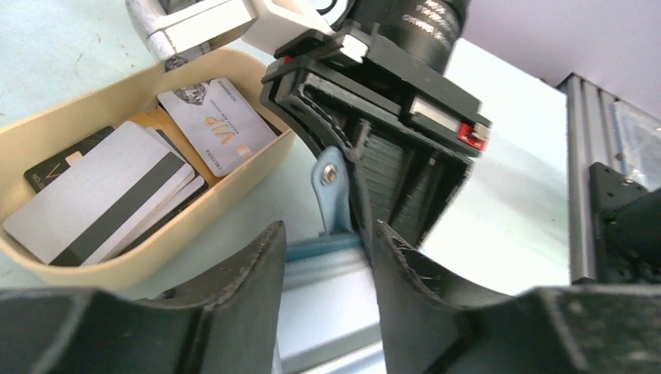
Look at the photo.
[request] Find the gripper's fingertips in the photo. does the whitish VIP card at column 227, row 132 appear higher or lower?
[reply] In the photo, the whitish VIP card at column 227, row 132 appears higher than the gripper's fingertips.
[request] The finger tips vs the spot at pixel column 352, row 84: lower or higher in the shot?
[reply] The finger tips are lower in the shot.
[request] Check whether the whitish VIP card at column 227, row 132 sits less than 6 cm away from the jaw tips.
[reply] No
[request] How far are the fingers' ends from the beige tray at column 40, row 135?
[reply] 17.4 cm from the fingertips.
